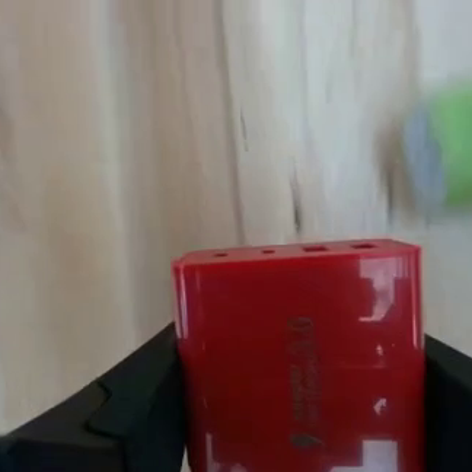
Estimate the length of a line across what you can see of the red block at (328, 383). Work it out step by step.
True size ≈ 4.1 cm
Edges: (185, 389), (422, 380)
Size in the image = √((422 - 185)² + (389 - 380)²) = 237 px
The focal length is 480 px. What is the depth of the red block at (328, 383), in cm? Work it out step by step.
Distance from the camera = focal length · true size / size in the image = 480 · 4.1 / 237 = 8.3 cm
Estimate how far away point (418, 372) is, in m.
0.082
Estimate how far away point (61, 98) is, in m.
0.131
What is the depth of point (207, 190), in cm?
13.1
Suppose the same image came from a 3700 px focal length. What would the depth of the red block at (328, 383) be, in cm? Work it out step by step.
Distance from the camera = focal length · true size / size in the image = 3700 · 4.1 / 237 = 64.0 cm
